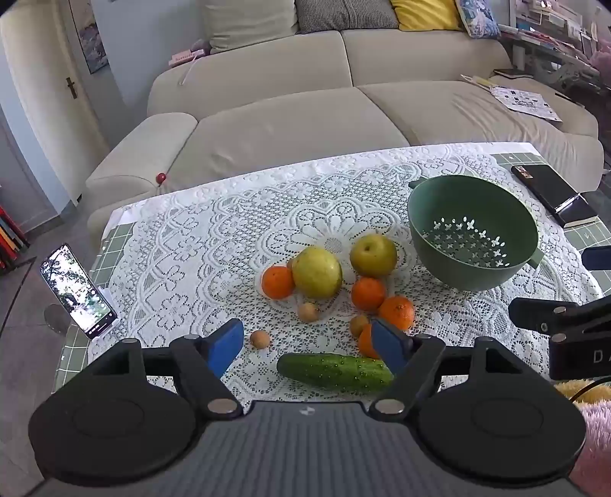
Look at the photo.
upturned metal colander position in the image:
not found
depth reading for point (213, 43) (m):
1.034
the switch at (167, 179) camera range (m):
not in view
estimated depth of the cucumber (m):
0.275
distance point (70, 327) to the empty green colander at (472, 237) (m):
0.763
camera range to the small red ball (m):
0.777
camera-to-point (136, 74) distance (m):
1.119
